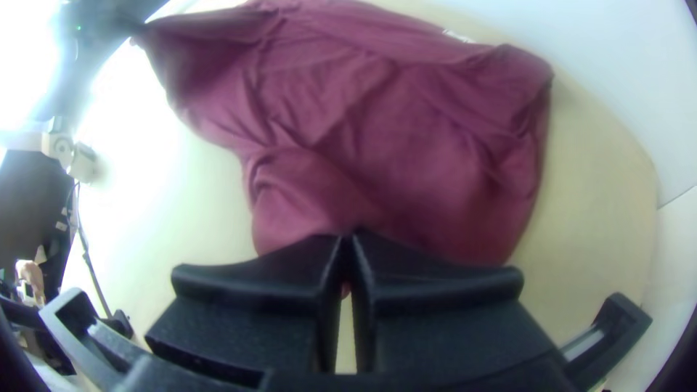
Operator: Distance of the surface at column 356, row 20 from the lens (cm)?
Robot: The surface at column 356, row 20 sits about 34.7 cm away.
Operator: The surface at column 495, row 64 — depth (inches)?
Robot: It's 9.8 in away.
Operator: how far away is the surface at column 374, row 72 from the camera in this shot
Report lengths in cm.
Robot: That's 28.8 cm.
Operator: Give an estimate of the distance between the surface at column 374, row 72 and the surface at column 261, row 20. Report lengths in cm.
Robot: 23.8 cm or so.
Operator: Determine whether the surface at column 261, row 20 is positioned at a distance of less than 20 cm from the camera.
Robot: nope
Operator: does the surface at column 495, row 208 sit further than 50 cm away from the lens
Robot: nope
